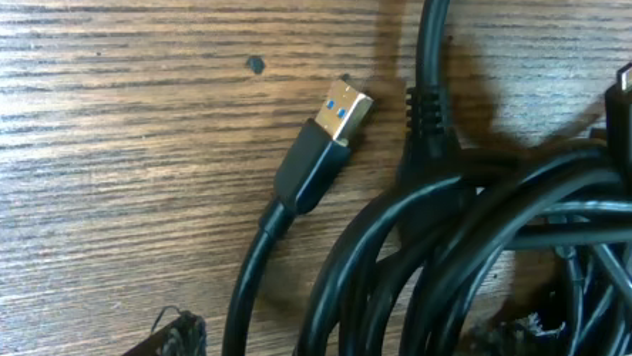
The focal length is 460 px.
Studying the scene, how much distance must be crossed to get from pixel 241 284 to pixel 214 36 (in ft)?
0.195

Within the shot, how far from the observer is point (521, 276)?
0.478ft

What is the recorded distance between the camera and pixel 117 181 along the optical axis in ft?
0.365

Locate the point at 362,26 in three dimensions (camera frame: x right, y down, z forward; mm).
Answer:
(12, -38, 114)

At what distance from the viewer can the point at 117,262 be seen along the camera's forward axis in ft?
0.381

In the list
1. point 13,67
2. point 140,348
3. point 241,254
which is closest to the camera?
point 140,348

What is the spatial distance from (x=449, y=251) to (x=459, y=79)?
5.5 cm

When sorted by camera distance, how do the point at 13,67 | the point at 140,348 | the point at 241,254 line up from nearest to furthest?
the point at 140,348 → the point at 13,67 → the point at 241,254

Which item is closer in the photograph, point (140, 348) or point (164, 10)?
point (140, 348)

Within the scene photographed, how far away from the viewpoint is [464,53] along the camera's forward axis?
121 mm

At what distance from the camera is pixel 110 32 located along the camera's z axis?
0.103 m

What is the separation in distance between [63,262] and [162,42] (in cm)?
5.7

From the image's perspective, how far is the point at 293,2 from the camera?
10.9 cm

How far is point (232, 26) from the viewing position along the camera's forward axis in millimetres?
108

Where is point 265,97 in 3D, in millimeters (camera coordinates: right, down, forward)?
(-12, -19, 113)

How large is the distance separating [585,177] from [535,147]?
0.041 m

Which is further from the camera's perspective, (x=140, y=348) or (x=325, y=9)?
(x=325, y=9)

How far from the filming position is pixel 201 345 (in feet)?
0.322

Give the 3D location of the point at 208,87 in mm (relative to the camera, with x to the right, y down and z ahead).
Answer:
(-25, -21, 110)

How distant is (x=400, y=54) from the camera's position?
0.386ft

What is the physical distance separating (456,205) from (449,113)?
28mm

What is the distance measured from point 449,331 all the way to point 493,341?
65mm
